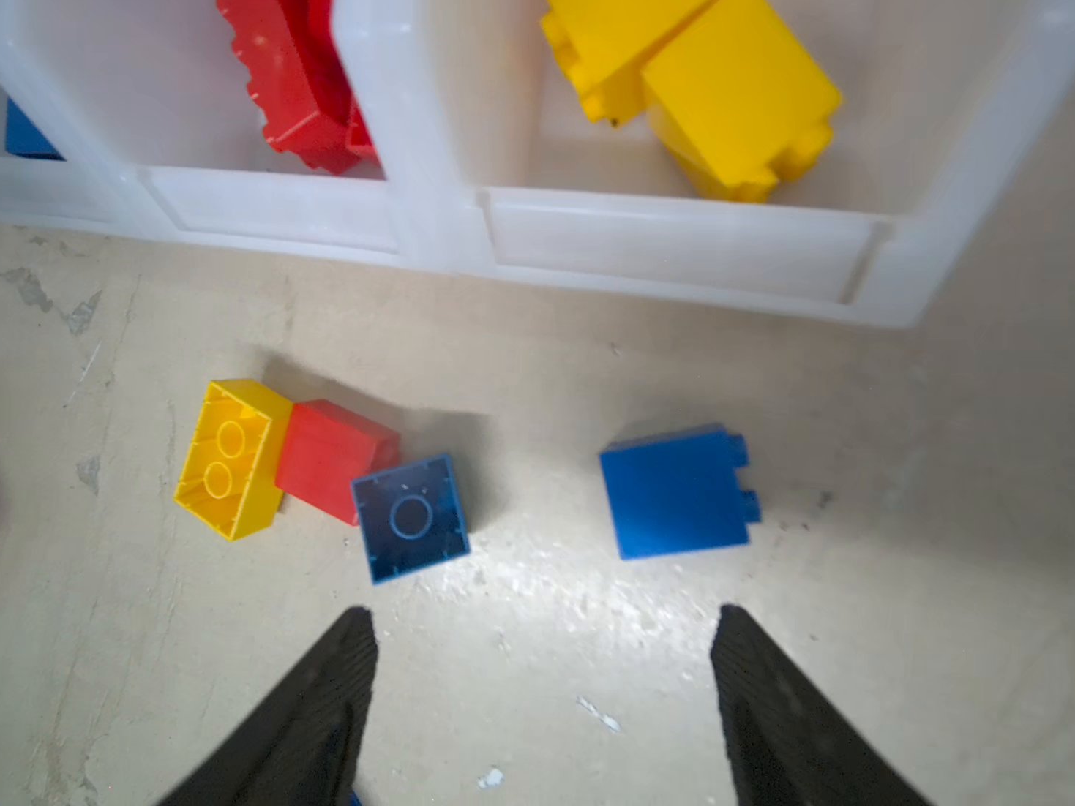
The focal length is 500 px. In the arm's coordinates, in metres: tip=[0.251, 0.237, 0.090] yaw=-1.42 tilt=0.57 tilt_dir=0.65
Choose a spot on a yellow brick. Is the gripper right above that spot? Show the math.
Yellow brick: at (740, 94)
Spot straight below the gripper: (607, 525)
Offset right in the picture ≈ 0.041 m
Offset up in the picture ≈ 0.113 m
Picture right, in the arm's axes = (cos(yaw), sin(yaw)) = (cos(-1.42), sin(-1.42)) = (0.150, -0.989)
Picture up, in the arm's axes = (-sin(yaw), cos(yaw)) = (0.989, 0.150)
Move = offset right · picture right + offset up · picture up = 0.041 · (0.150, -0.989) + 0.113 · (0.989, 0.150) = (0.118, -0.024) m
Goal = tip + move = (0.251, 0.237) + (0.118, -0.024) = (0.369, 0.213) m
Distance to move = √(0.118² + (-0.024)²) = 0.120 m
Lined up (within 0.02 m)? 0.120 ≥ 0.02, so no
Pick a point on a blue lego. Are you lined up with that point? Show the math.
Blue lego: at (681, 508)
Spot straight below the gripper: (607, 525)
Offset right in the picture ≈ 0.025 m
Offset up in the picture ≈ 0.010 m
Picture right, in the arm's axes = (cos(yaw), sin(yaw)) = (cos(-1.42), sin(-1.42)) = (0.150, -0.989)
Picture up, in the arm's axes = (-sin(yaw), cos(yaw)) = (0.989, 0.150)
Move = offset right · picture right + offset up · picture up = 0.025 · (0.150, -0.989) + 0.010 · (0.989, 0.150) = (0.014, -0.023) m
Goal = tip + move = (0.251, 0.237) + (0.014, -0.023) = (0.265, 0.214) m
Distance to move = √(0.014² + (-0.023)²) = 0.027 m
Lined up (within 0.02 m)? 0.027 ≥ 0.02, so no
